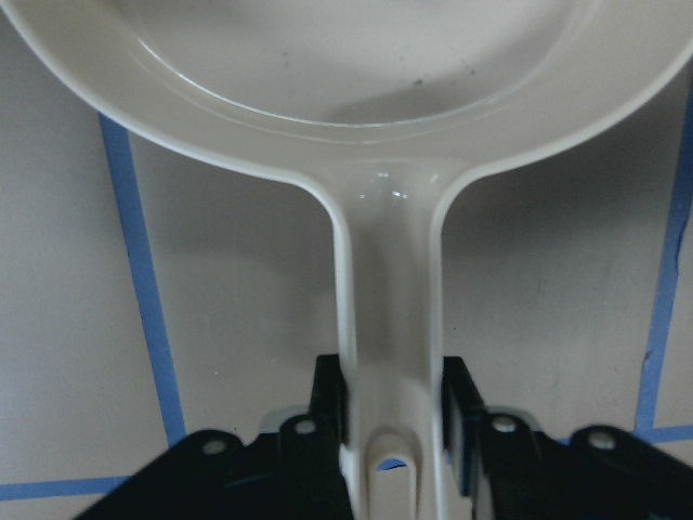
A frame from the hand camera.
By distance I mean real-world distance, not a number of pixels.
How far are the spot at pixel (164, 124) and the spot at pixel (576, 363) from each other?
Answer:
I'd say 21.2 cm.
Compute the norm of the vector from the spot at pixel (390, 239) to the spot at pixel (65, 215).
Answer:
It comes to 14.1 cm.
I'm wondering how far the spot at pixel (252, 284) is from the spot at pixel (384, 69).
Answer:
Around 10.5 cm.
